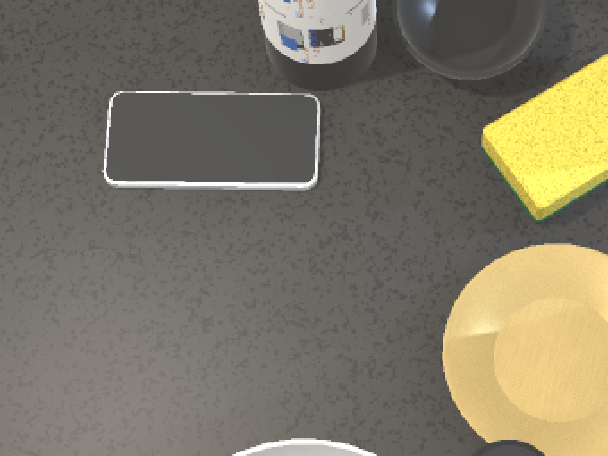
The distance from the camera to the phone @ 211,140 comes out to 104 cm.
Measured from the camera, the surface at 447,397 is 97 cm away.
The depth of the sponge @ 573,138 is 100 cm.
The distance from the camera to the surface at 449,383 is 96 cm.
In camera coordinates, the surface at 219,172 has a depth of 103 cm.
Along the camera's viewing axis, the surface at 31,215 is 103 cm out.
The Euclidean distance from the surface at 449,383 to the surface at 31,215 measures 30 cm.
